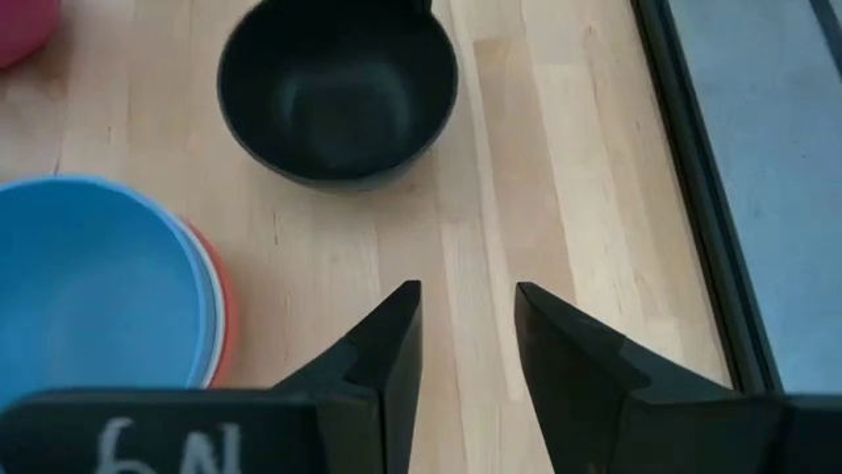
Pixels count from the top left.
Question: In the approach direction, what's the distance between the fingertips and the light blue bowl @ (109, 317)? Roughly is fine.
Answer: 5 inches

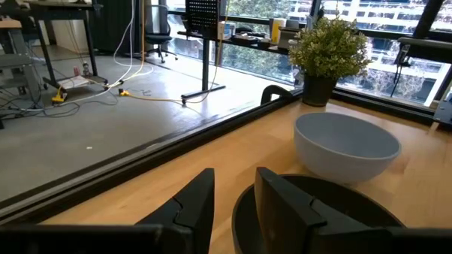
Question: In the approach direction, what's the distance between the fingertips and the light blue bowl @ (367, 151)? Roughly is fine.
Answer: 11 inches

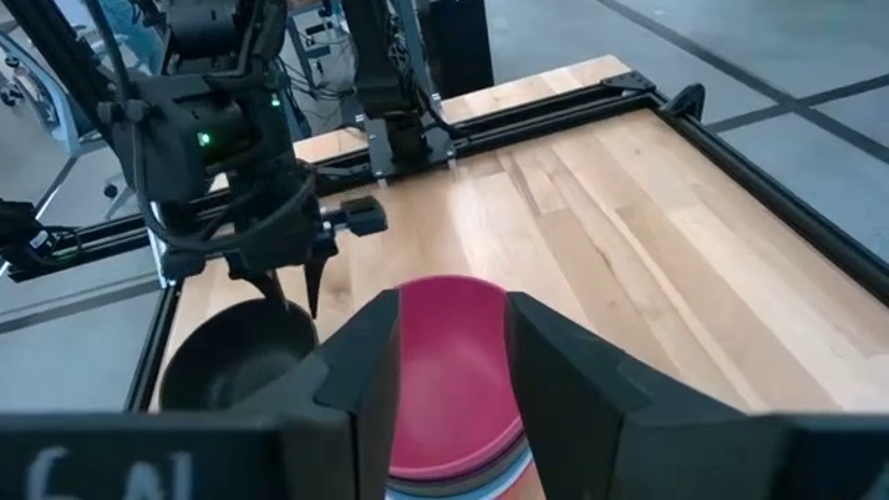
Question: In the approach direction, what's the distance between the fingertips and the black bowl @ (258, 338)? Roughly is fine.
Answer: 13 inches

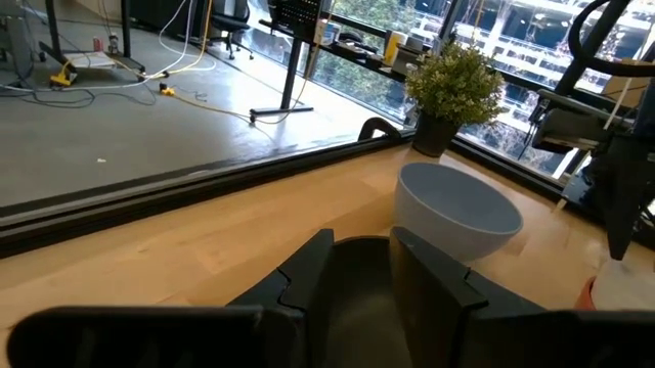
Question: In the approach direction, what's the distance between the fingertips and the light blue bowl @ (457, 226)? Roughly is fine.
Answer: 8 inches

